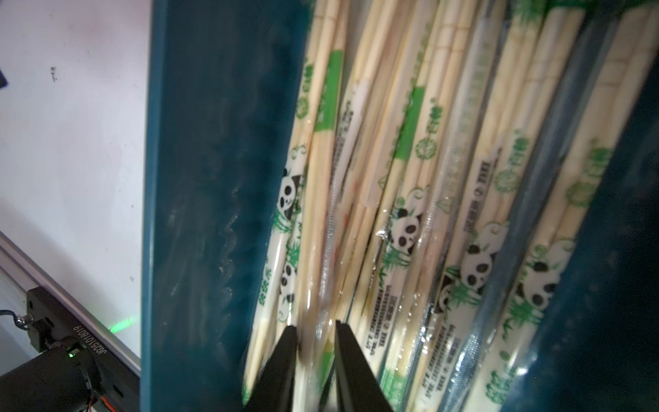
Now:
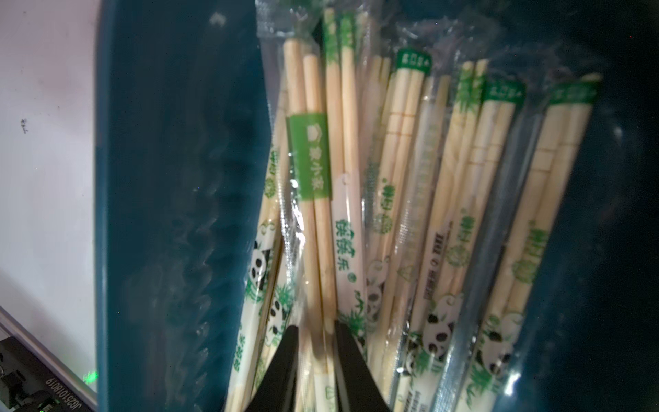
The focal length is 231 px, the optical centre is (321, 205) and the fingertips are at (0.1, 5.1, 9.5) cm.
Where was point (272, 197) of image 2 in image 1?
[304, 117]
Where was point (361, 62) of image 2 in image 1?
out of view
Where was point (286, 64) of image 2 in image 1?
out of view
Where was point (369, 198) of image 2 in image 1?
[413, 122]
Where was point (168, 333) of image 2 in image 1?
[194, 268]
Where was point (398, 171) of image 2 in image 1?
[446, 91]
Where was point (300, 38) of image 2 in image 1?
out of view
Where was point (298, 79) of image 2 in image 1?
out of view
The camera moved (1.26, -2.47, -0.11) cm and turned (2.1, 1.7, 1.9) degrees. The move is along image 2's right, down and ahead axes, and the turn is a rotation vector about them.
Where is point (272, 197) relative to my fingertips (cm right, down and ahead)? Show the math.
In image 1: (304, 117)
Lens distortion: small
Without the rotation = (304, 117) rotated by (-2.1, -1.7, -1.9) degrees = (295, 127)
Disparity in y = 127 - 197 = -70 px
Pixels from centre = 127 - 205 = -78 px
Depth = (focal length * move down - pixels from centre * move ahead) / disparity = (231 * (-2.47) - (-78) * (-0.11)) / (-70) = (-570.57 - 8.58) / (-70) = -579.15 / (-70) = 8.3 cm
Right of the camera = (x - centre x) * depth / focal length = (272 - 321) * 8.3 / 231 = -1.8 cm
Down from the camera = (y - centre y) * depth / focal length = (197 - 205) * 8.3 / 231 = -0.3 cm
Offset = (right, down, depth) - fingertips = (-1.8, -0.3, 8.3) - (0.1, 5.1, 9.5) = (-1.9, -5.4, -1.2) cm
Would the fingertips close on that exact spot? no
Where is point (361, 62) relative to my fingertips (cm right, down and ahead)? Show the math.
In image 1: out of view, so can't triangulate
Depth by eye ≈ 7.8 cm
Right of the camera ≈ 1.4 cm
Down from the camera ≈ -4.5 cm
Offset = (right, down, depth) - fingertips = (1.4, -4.5, 7.8) - (0.1, 5.1, 9.5) = (1.3, -9.6, -1.7) cm
Would the fingertips close on that exact spot? no
